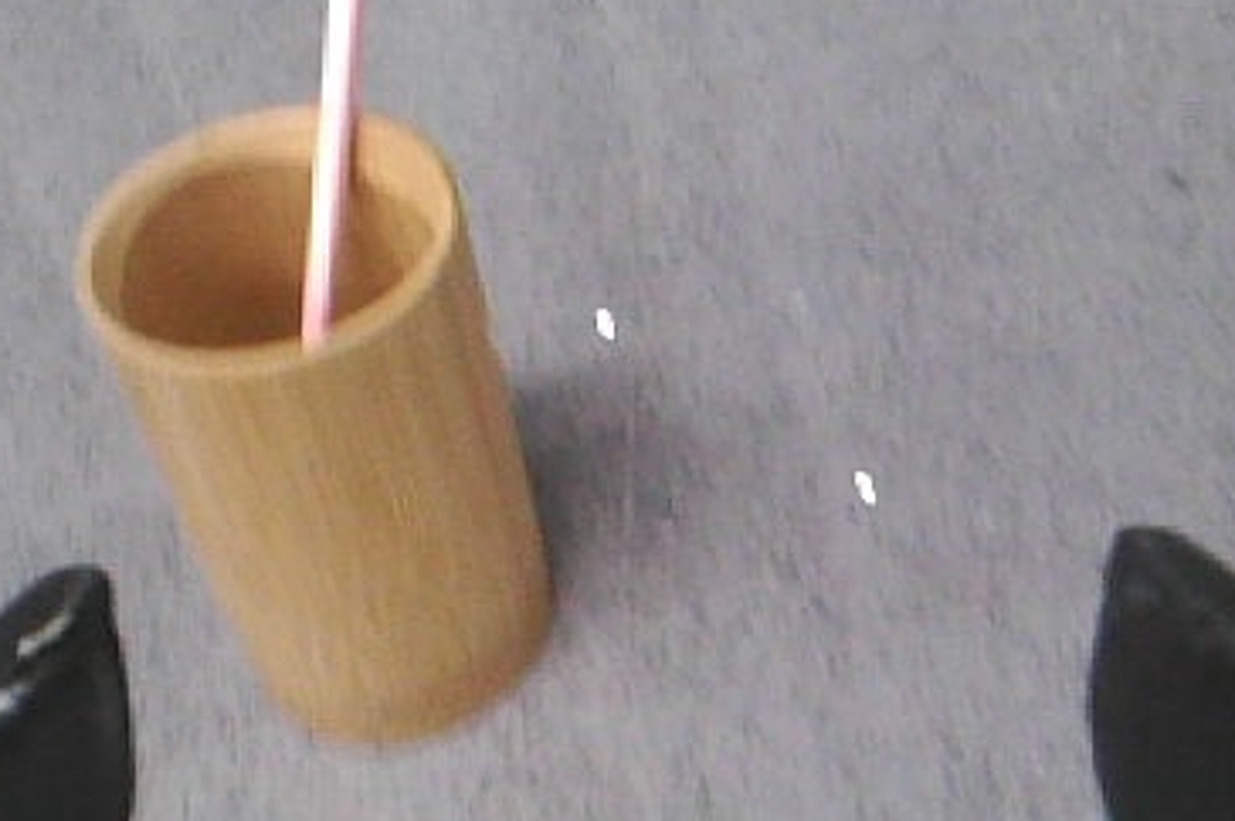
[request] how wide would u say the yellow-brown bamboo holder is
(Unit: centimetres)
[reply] 7.3 cm
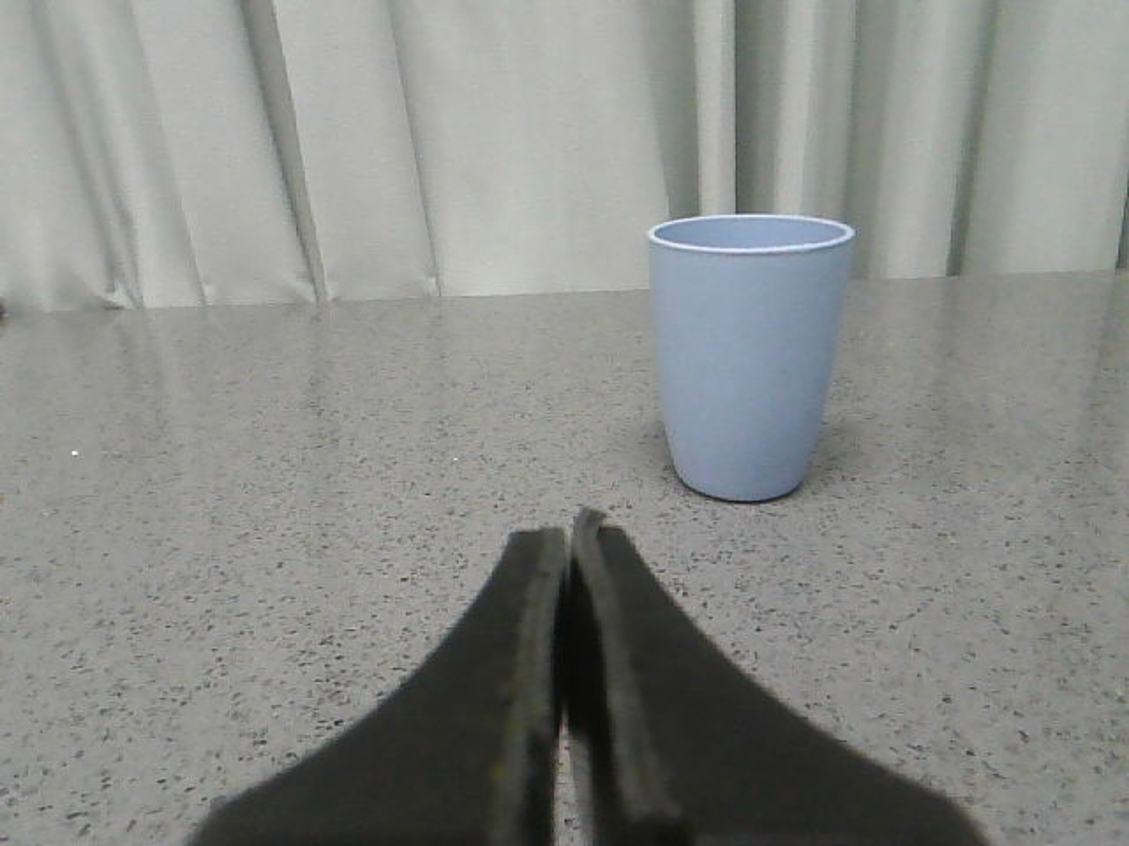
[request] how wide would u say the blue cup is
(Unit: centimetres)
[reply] 6.6 cm
